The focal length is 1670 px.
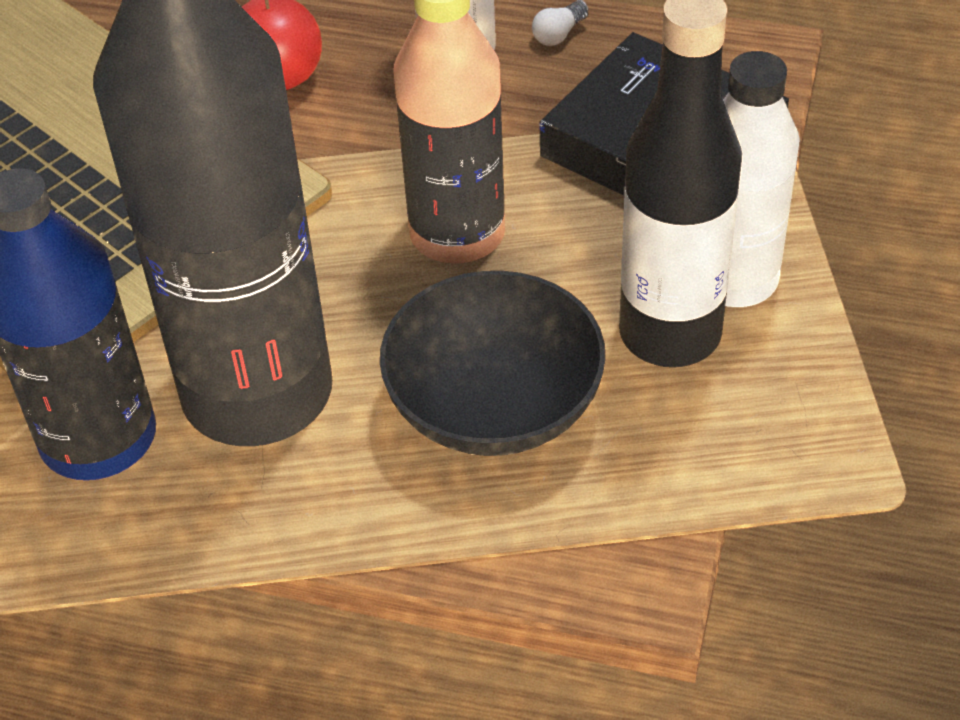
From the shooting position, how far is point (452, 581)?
0.871 meters

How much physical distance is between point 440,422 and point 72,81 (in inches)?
15.15

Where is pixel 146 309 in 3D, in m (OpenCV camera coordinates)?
(-0.196, -0.030, 0.983)

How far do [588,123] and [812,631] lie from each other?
870 mm

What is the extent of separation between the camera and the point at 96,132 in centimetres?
108.5

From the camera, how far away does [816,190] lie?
2167 mm

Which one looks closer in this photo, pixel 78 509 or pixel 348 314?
pixel 78 509

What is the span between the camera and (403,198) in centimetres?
105.2

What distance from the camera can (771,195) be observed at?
0.917 m

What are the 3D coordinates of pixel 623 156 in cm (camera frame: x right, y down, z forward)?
(8.8, -12.5, 102.5)

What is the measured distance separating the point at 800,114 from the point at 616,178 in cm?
14.4

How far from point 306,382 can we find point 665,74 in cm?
25.8

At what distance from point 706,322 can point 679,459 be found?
0.080m

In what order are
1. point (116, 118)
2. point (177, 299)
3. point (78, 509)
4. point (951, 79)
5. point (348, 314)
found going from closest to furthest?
point (116, 118) → point (177, 299) → point (78, 509) → point (348, 314) → point (951, 79)

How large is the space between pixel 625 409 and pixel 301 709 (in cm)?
88.0

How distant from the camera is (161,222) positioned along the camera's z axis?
801mm

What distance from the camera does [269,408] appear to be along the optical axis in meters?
0.908

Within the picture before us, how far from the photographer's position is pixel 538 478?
0.909 meters

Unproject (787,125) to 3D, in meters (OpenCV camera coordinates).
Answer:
(0.165, -0.126, 0.898)

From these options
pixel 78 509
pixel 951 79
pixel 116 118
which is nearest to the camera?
pixel 116 118

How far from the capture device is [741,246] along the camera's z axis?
944mm

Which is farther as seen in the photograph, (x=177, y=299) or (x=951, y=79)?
(x=951, y=79)
